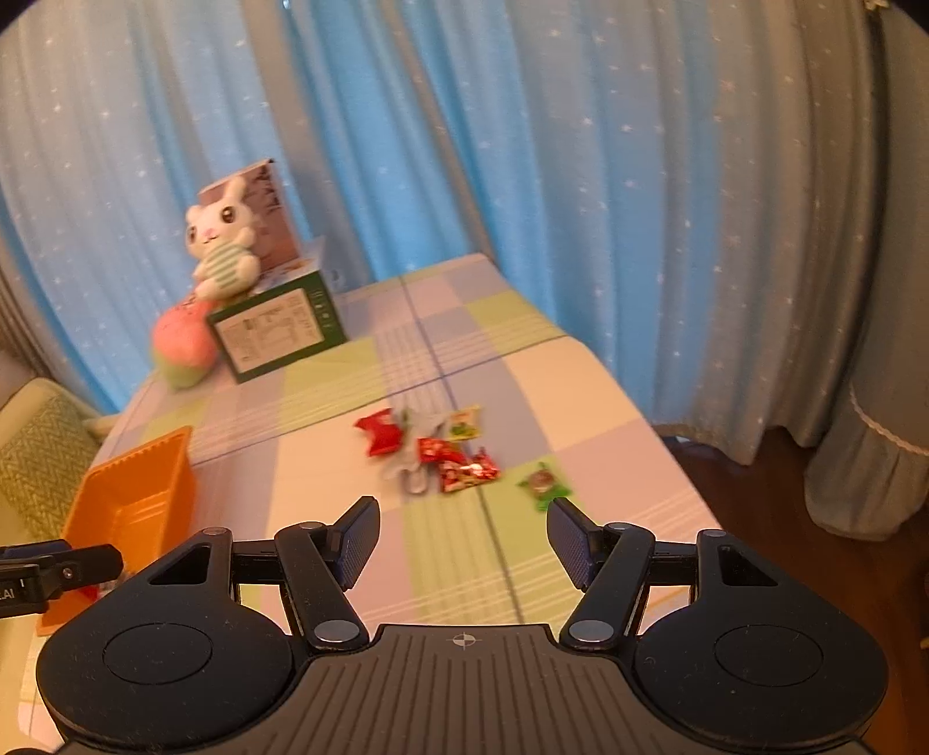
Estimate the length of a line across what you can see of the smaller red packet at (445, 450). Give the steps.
Physical size ≈ 4.0 cm
Endpoints: (418, 450), (461, 451)
Size in pixels = sqrt((461 - 418)^2 + (451 - 450)^2) = 43 px
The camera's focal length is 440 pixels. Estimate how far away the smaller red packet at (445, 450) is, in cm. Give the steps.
Depth = focal length * physical size / size in pixels = 440 * 4.0 / 43 = 40.9 cm
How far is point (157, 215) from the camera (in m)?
0.793
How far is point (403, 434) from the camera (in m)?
0.458
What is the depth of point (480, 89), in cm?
68.3
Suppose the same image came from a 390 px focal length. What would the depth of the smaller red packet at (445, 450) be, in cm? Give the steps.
Depth = focal length * physical size / size in pixels = 390 * 4.0 / 43 = 36.3 cm
